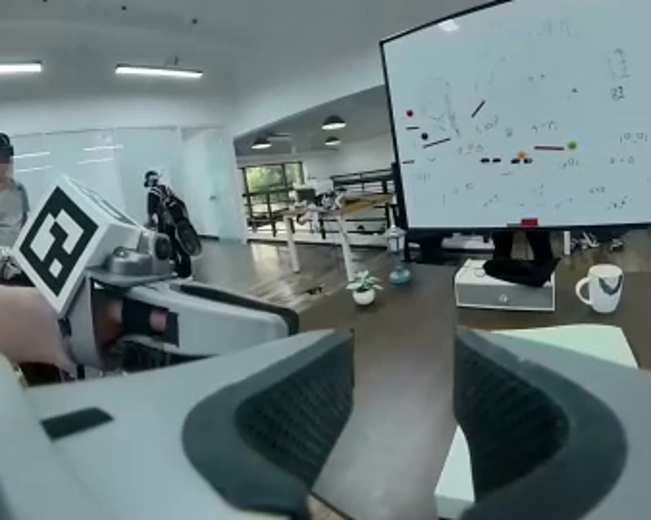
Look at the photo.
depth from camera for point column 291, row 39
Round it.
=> 3.71 m.
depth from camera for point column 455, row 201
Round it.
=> 1.08 m.
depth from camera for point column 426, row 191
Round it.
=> 1.16 m.
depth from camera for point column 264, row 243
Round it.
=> 5.45 m.
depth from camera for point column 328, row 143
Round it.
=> 5.12 m.
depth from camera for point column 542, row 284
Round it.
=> 0.55 m.
